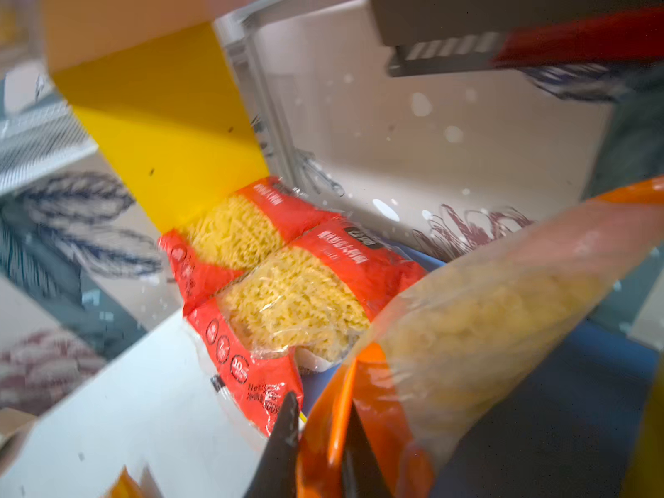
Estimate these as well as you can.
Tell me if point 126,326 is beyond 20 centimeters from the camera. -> Yep
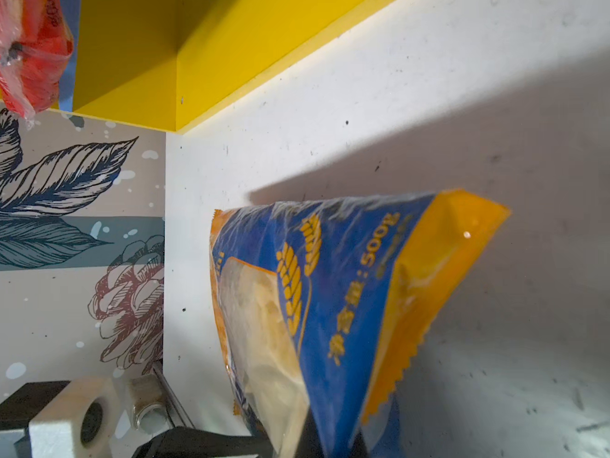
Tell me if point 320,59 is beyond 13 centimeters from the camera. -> Yep
